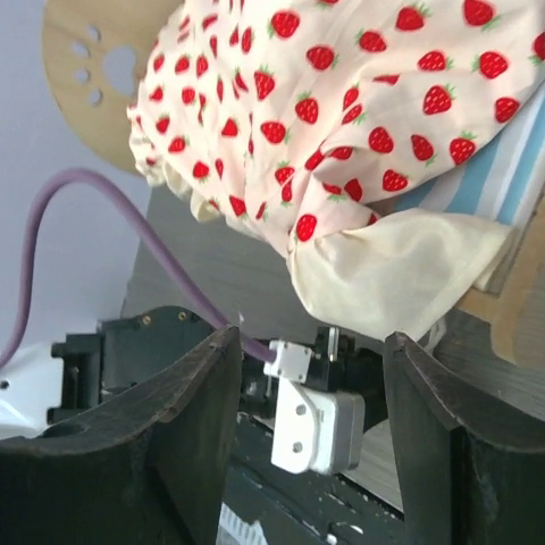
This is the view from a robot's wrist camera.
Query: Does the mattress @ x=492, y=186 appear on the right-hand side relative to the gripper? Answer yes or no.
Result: Yes
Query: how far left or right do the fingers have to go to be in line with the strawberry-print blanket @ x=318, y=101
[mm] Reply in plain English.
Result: About 2 millimeters right, I think.
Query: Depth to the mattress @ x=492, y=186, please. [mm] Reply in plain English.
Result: I'd estimate 288 millimeters.
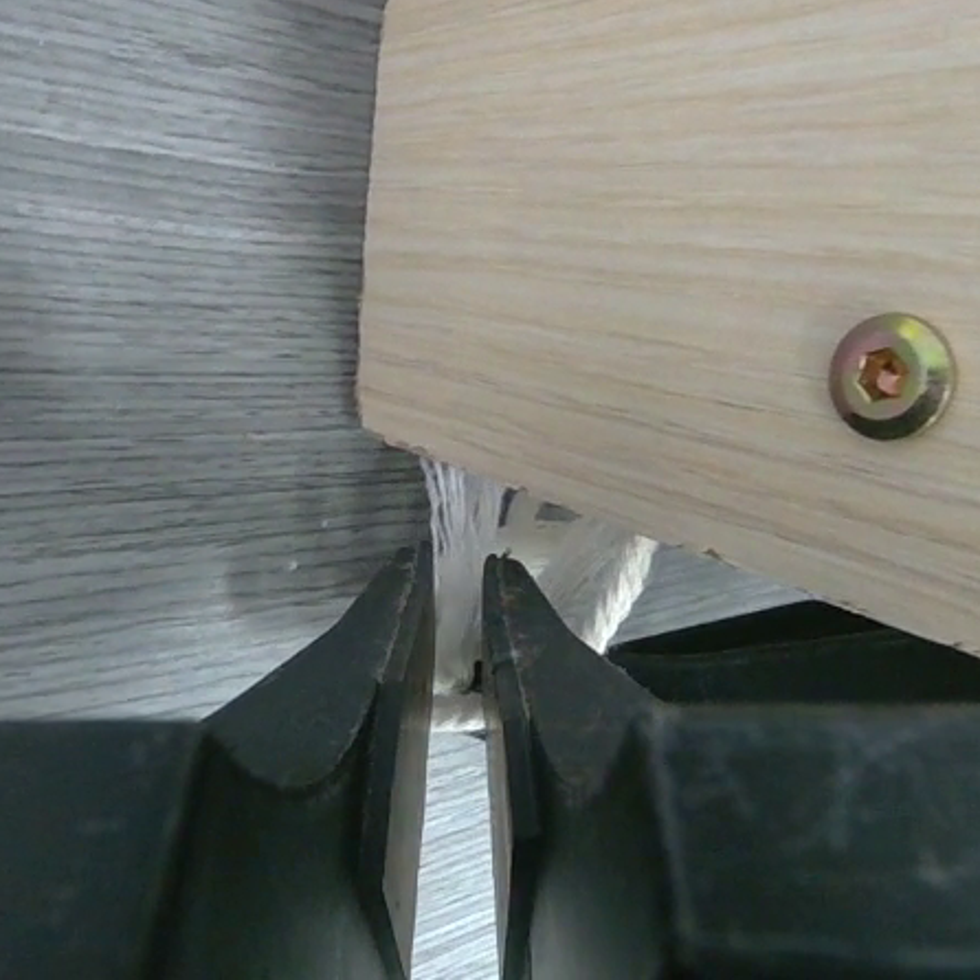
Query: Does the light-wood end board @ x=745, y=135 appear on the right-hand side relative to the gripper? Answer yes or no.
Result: Yes
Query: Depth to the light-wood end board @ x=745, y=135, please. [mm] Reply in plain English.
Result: I'd estimate 99 millimeters.
